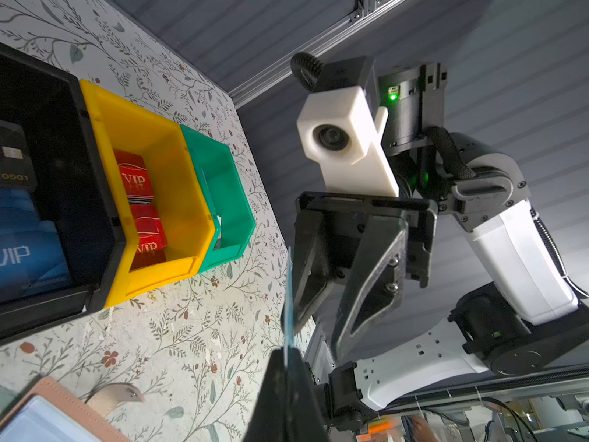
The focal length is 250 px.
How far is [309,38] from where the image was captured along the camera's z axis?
0.721m

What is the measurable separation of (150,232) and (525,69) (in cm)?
87.8

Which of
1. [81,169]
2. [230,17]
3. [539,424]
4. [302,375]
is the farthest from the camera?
[539,424]

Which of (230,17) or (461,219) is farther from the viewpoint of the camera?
(230,17)

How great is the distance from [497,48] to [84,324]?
0.941m

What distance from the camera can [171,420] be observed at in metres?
0.256

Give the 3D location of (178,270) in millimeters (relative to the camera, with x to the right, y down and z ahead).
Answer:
(-136, 54, 283)

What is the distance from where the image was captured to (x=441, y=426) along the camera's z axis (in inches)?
28.79

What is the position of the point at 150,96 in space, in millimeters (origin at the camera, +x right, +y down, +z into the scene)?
(-243, -195, 405)

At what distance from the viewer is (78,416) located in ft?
0.602

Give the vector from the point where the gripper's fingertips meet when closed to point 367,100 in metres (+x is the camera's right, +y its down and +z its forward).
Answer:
(0.041, -0.108, 0.033)

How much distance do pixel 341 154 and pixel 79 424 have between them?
264mm

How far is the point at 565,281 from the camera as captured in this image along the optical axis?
29.9 centimetres

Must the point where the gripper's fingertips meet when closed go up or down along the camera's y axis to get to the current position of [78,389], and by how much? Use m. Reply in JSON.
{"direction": "down", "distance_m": 0.077}

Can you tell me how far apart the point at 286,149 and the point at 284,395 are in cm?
76.4

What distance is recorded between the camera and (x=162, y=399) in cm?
25.4

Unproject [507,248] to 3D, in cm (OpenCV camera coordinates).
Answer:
(22.1, 2.6, 26.8)

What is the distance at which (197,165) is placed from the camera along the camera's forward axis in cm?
32.0

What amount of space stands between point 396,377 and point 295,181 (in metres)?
0.542

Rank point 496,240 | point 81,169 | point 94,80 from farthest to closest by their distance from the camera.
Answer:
point 94,80 → point 496,240 → point 81,169

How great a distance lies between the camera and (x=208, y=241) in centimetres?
30.5

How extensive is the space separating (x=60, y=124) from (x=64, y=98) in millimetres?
20

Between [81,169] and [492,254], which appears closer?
[81,169]

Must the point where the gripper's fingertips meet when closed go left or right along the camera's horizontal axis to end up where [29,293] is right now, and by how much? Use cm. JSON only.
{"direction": "left", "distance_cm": 18.7}

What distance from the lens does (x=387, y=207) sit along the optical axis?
0.173m

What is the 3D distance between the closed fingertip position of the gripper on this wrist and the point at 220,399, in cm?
30.2

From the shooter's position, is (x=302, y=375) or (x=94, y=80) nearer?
(x=302, y=375)
